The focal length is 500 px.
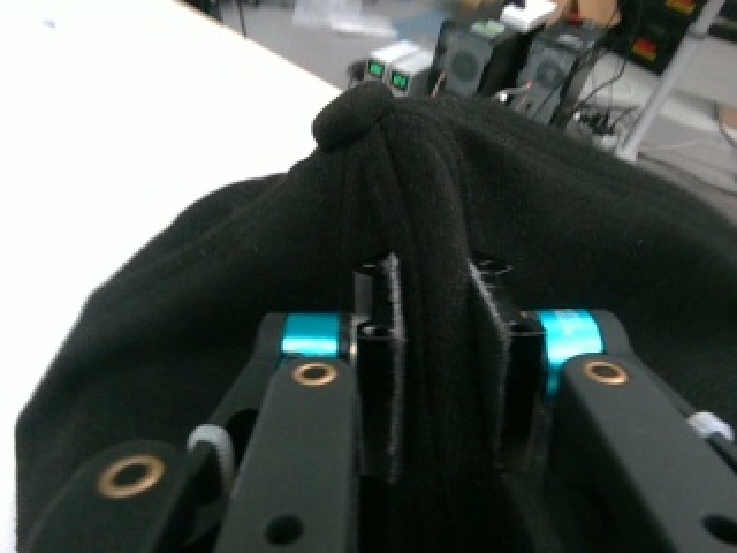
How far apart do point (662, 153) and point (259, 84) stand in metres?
1.916

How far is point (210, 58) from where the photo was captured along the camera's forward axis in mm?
359

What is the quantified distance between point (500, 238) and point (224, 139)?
8.84 inches

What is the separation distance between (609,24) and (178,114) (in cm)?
251.6

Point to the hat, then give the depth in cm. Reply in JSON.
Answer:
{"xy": [441, 286], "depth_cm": 9.4}

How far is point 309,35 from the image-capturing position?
6.822ft

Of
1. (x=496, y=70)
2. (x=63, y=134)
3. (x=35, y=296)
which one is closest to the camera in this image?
(x=35, y=296)

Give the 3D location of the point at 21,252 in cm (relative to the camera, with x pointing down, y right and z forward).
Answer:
(-1.0, -14.7, 21.2)

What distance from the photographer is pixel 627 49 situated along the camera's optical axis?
2343mm

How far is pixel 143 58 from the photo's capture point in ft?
1.127

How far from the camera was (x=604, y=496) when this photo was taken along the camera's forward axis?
5.7cm

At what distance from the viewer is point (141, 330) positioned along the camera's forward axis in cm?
11.0

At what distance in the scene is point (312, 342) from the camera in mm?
82

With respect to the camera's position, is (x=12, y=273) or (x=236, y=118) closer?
(x=12, y=273)

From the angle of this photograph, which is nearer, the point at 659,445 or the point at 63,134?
the point at 659,445

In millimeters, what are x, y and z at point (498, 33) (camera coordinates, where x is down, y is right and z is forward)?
(-651, 349, 1329)

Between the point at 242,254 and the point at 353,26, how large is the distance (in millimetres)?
2385

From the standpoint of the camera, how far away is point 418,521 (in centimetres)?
9.1
